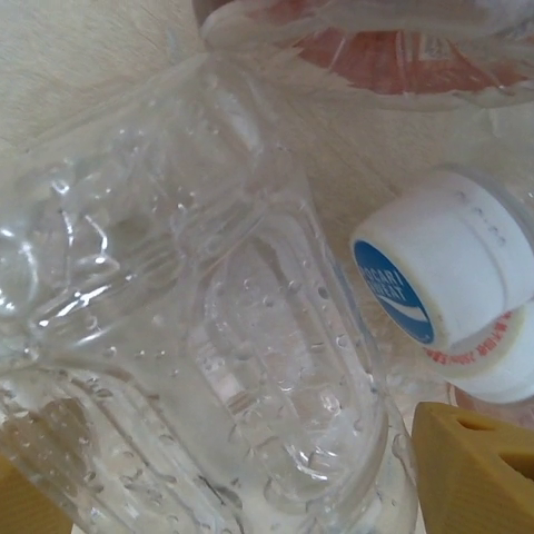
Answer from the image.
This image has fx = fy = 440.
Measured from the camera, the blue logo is 8.5 cm away.
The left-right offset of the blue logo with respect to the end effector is 2.8 cm right.
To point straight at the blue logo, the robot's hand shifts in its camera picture up.
